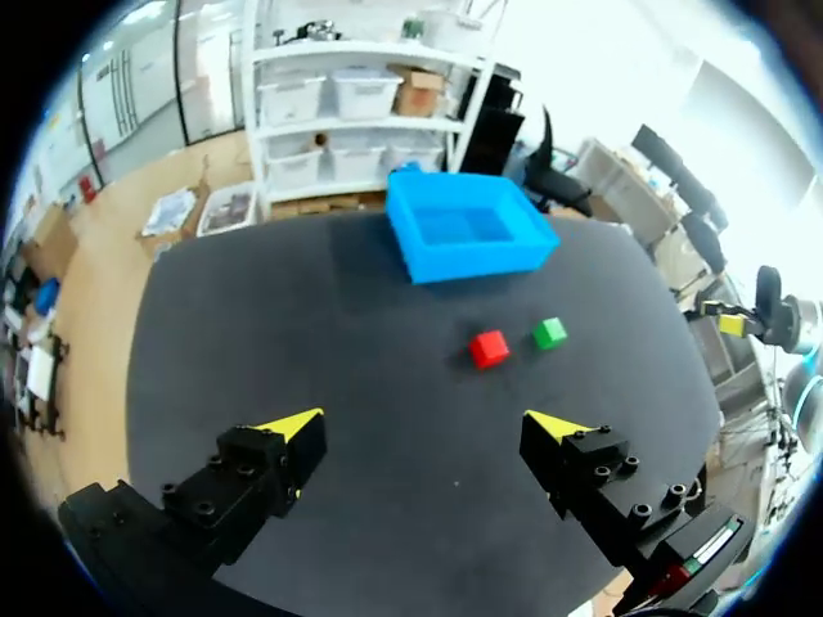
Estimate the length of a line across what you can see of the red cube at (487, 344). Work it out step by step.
Real span ~ 3.9 cm
Endpoints: (483, 333), (495, 364)
Span in the image = sqrt((495 - 483)**2 + (364 - 333)**2) = 33 px
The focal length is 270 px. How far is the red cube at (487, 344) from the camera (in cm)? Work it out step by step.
Depth = focal length * real span / span in the image = 270 * 3.9 / 33 = 31.9 cm
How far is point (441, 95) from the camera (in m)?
1.31
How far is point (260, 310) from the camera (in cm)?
28.1
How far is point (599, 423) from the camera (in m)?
0.30
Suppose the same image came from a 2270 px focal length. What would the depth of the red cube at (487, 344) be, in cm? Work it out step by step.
Depth = focal length * real span / span in the image = 2270 * 3.9 / 33 = 268.3 cm
